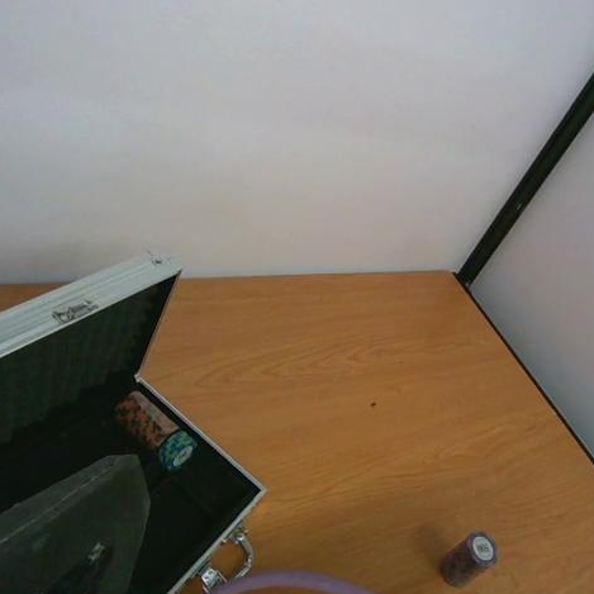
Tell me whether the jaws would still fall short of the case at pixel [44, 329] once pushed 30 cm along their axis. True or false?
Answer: false
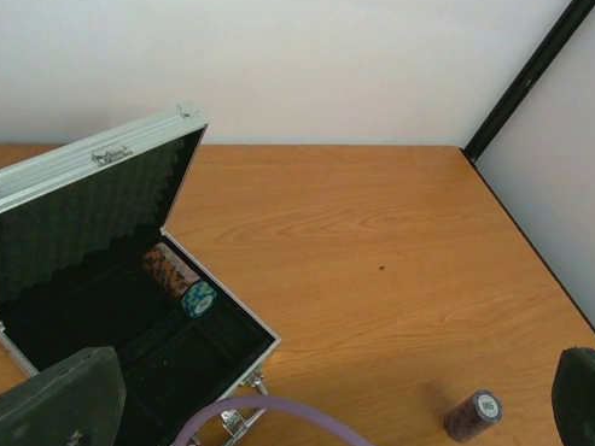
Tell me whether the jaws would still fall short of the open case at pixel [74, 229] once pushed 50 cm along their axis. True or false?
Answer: false
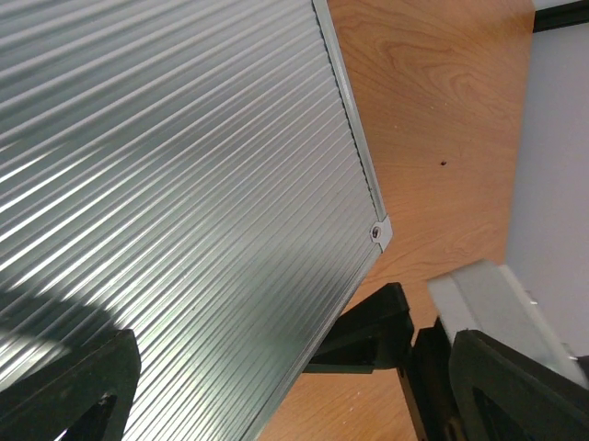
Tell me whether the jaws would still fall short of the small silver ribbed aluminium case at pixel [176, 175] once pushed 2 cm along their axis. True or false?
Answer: true
